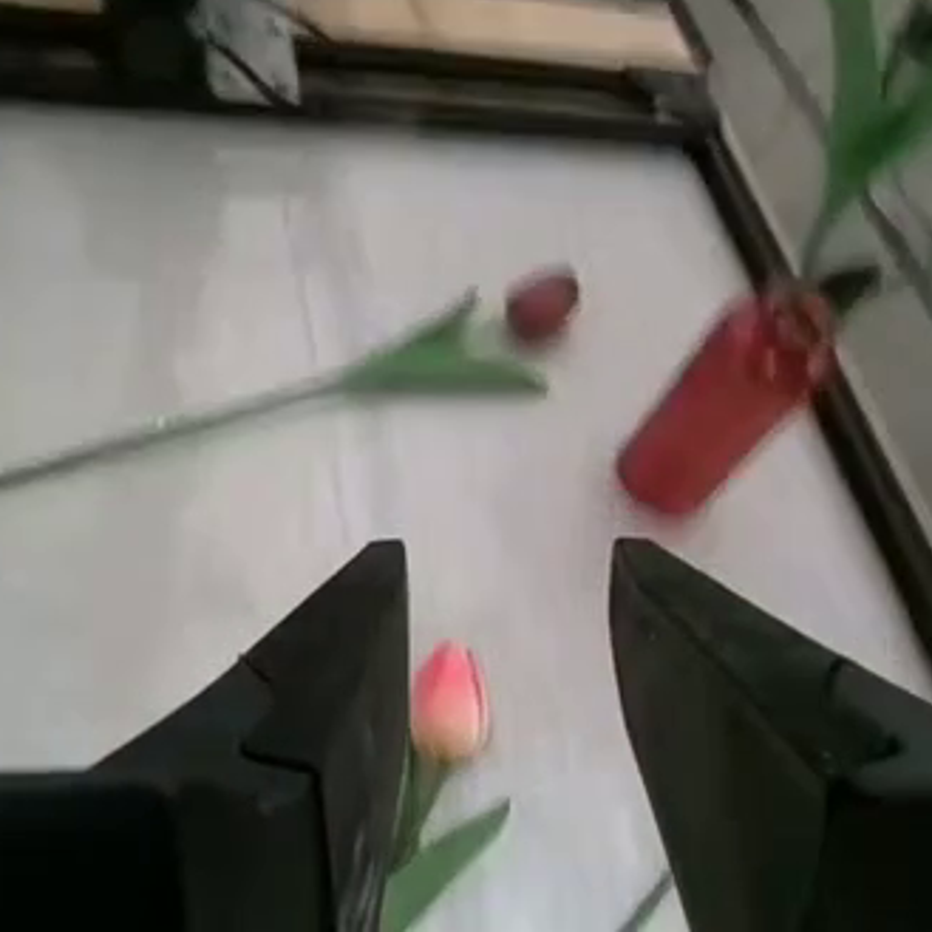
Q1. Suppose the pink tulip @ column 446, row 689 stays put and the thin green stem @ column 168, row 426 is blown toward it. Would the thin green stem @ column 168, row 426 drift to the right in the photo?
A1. yes

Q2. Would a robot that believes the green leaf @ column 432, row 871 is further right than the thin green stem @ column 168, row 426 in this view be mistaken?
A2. no

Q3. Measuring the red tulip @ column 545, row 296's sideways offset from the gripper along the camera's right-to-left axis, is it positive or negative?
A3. negative

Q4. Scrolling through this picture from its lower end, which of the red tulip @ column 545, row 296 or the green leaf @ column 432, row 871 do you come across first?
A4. the green leaf

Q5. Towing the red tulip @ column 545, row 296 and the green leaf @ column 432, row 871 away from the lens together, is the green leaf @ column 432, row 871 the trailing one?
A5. yes

